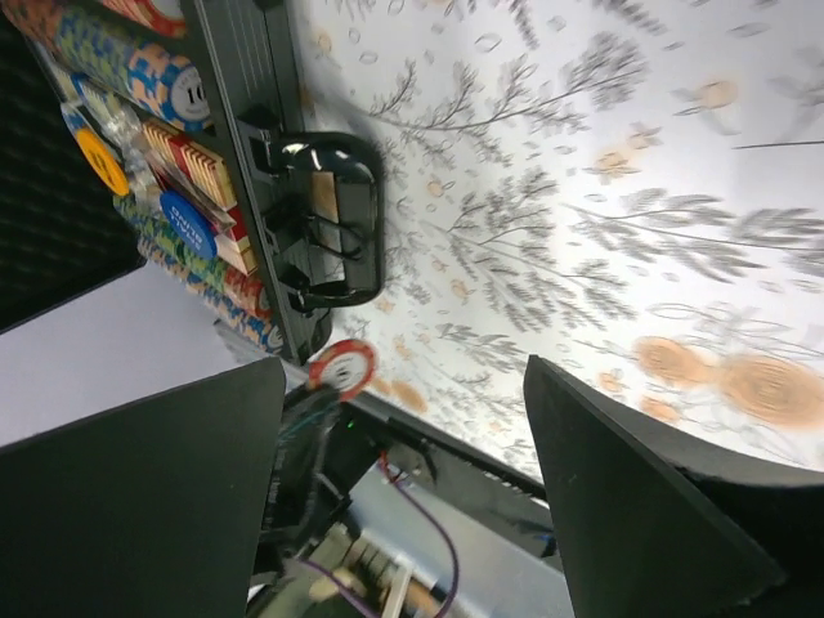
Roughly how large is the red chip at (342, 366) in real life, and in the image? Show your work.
Physical size ≈ 2.7 cm
Opposite edges: (335, 386), (353, 339)
Size in the image = sqrt((353 - 335)^2 + (386 - 339)^2) = 50 px
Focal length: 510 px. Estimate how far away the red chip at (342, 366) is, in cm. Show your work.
Depth = focal length * physical size / size in the image = 510 * 2.7 / 50 = 27.5 cm
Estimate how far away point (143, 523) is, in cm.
8.5
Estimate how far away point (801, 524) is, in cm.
4.9
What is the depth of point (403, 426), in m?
0.511
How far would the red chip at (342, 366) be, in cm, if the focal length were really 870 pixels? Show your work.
Depth = focal length * physical size / size in the image = 870 * 2.7 / 50 = 47.0 cm
